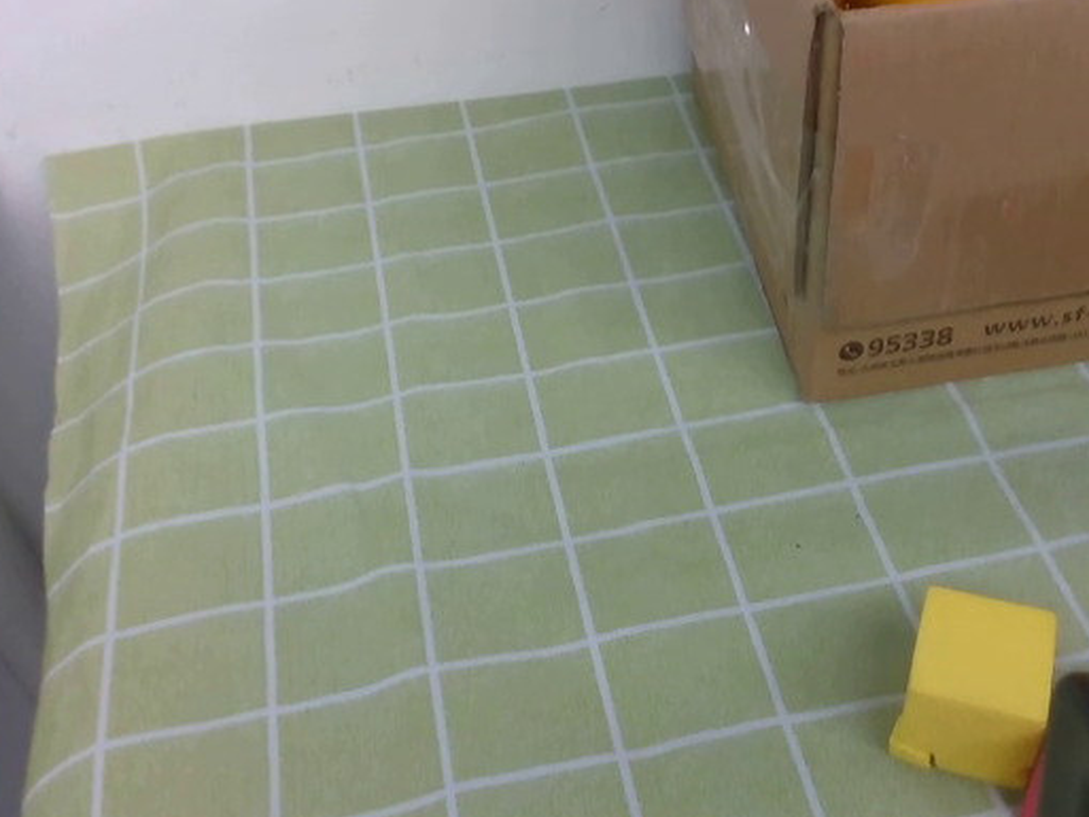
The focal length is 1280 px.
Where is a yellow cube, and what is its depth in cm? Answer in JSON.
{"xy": [977, 684], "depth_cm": 35.2}
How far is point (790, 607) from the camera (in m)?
0.416
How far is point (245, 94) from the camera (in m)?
0.610
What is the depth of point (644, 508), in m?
0.447
